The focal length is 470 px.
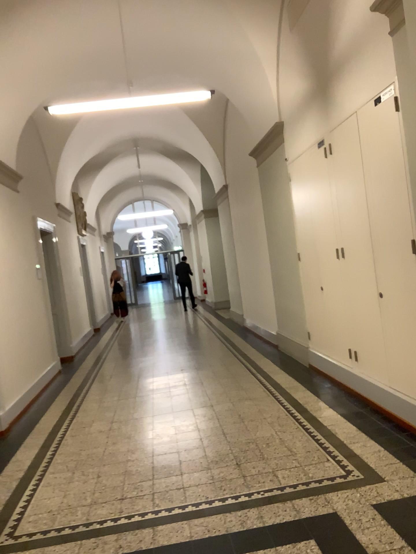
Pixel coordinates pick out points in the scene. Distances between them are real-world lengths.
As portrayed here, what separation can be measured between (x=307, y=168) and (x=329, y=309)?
1.51 m

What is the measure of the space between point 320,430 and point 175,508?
141cm

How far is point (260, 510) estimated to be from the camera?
8.73 ft

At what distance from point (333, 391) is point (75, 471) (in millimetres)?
2502

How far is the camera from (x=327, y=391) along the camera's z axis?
462 centimetres

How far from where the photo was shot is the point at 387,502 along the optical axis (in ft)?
8.52

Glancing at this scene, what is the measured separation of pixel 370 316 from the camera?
3.93 metres

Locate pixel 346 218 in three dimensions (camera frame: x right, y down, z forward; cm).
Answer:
(124, -51, 420)

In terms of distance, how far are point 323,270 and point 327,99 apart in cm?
170

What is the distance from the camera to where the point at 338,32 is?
3.87 metres

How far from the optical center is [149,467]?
135 inches

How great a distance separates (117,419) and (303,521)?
8.27 feet

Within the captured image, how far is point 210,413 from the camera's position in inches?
175

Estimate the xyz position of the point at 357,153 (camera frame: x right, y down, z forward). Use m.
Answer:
(1.21, -0.99, 3.80)

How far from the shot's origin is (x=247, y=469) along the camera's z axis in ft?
10.5

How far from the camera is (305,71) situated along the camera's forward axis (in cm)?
461

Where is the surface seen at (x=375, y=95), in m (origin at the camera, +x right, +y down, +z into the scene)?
(1.20, -1.30, 3.38)

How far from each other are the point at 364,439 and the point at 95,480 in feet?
6.43

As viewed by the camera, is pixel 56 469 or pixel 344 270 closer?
pixel 56 469
